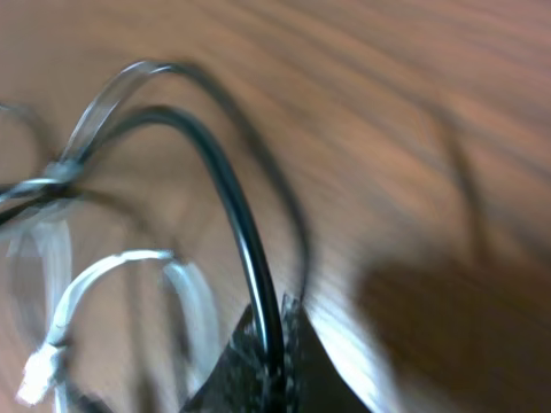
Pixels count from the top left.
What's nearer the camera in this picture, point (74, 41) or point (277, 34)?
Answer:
Point (277, 34)
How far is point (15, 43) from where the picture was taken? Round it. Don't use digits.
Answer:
Twenty-nine centimetres
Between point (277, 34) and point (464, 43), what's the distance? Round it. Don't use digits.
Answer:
Eight centimetres
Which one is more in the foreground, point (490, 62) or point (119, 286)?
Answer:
Point (490, 62)
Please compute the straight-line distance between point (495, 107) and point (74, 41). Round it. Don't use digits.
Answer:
Twenty-five centimetres
